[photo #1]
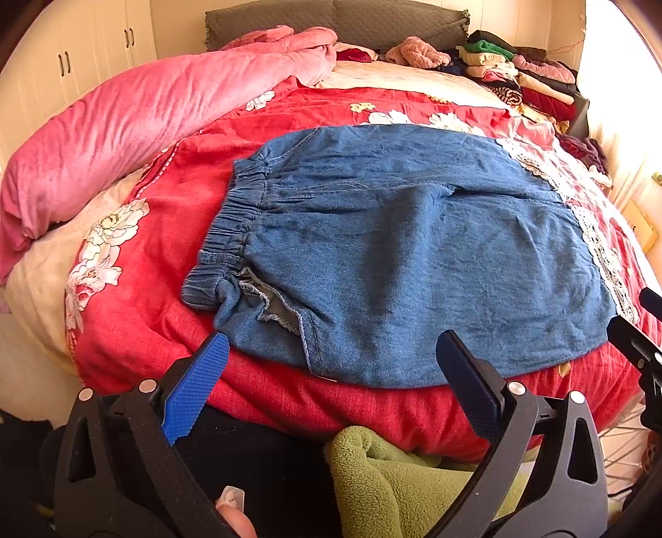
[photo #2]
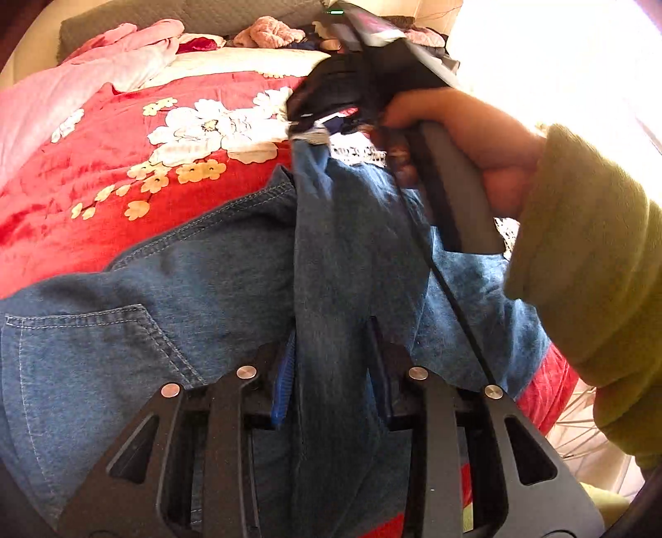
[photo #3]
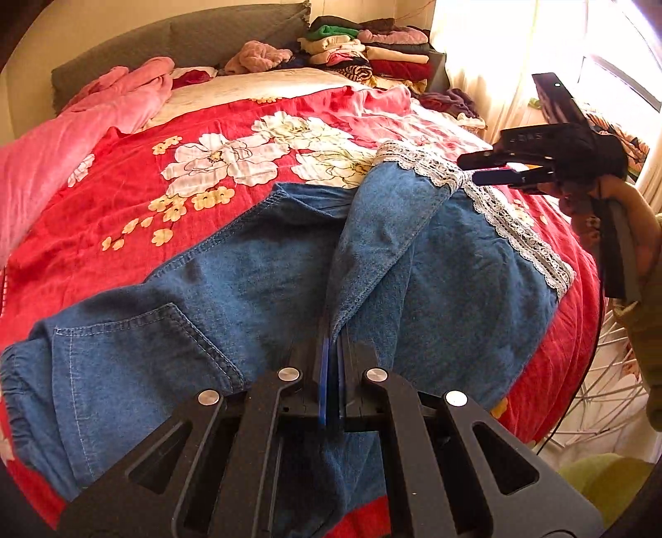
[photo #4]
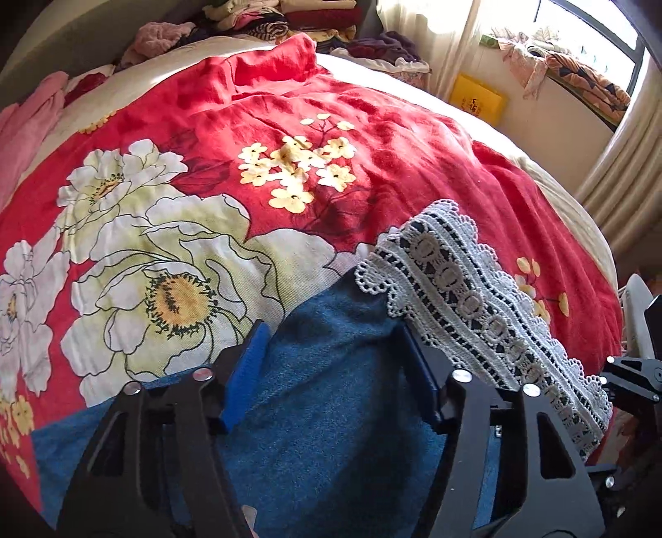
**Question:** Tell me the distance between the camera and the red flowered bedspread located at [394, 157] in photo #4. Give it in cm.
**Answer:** ~17.7 cm

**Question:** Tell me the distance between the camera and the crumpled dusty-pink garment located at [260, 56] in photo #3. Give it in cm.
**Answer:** ~115.5 cm

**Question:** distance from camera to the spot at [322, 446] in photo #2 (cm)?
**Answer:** ~8.7 cm

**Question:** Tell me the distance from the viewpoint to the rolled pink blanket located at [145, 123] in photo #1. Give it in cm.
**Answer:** ~30.3 cm

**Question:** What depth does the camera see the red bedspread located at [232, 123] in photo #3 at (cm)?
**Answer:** ~34.0 cm

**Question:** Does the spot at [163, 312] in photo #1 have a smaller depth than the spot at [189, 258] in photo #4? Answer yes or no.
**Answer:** No

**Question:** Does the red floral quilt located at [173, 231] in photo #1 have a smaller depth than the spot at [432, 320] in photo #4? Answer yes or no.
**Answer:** No

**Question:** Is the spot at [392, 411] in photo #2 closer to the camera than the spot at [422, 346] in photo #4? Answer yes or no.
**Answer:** Yes

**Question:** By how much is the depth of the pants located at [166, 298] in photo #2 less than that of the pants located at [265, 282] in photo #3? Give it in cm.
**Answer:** 6.7 cm

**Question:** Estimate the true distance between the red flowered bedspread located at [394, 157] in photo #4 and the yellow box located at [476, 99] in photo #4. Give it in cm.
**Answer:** ~135.2 cm

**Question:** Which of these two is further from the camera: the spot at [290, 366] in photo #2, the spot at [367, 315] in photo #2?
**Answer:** The spot at [367, 315] in photo #2

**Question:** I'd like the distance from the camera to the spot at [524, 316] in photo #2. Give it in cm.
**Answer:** ~16.6 cm

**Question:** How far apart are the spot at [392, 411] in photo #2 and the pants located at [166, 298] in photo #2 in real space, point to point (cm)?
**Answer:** ~9.5 cm

